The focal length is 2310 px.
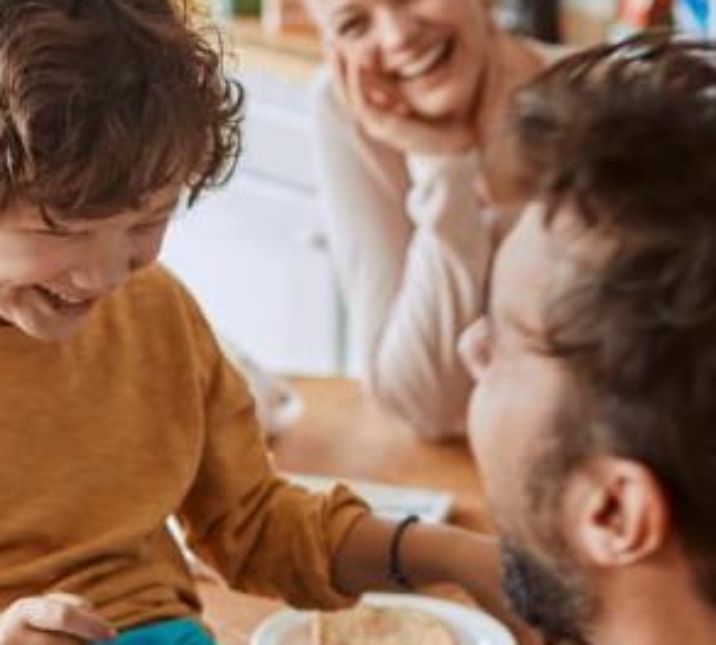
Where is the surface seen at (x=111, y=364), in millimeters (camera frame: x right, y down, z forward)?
(-169, 29, 1591)

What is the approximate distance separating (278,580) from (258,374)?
55 cm

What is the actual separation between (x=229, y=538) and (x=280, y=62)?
6.37 ft

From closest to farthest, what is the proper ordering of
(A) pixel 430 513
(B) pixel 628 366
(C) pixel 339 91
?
(B) pixel 628 366
(A) pixel 430 513
(C) pixel 339 91

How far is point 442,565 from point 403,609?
0.16 m

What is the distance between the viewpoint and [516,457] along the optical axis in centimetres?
109

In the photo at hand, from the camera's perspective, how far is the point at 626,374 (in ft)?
3.35

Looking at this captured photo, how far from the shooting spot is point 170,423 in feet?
5.30

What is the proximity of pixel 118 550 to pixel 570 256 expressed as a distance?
61 cm

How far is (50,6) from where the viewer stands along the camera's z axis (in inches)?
57.5

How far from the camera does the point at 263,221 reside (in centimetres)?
363

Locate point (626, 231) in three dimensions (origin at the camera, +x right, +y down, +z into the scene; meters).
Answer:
(0.12, -0.04, 1.03)

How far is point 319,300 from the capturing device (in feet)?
11.6

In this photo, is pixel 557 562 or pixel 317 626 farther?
pixel 317 626

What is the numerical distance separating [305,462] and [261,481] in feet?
1.65

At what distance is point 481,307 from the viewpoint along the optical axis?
7.83ft

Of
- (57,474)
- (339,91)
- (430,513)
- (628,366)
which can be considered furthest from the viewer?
(339,91)

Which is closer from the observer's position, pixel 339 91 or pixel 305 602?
pixel 305 602

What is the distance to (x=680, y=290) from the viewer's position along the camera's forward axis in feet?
3.28

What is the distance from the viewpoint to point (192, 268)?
12.5 feet

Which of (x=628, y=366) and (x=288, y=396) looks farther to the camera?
(x=288, y=396)

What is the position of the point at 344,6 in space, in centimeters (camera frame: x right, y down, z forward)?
(-1, -33, 248)

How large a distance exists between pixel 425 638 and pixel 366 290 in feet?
2.83
